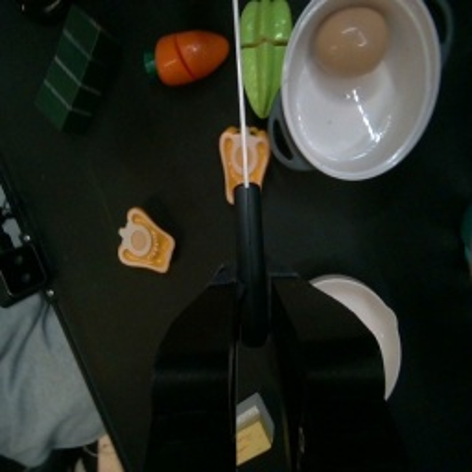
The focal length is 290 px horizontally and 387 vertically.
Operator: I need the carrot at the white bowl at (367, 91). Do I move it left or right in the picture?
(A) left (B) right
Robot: B
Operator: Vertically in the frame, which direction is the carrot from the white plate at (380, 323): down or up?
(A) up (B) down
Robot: A
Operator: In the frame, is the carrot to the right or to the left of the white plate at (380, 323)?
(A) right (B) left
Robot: B
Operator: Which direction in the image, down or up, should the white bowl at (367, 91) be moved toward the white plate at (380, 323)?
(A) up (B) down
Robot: B
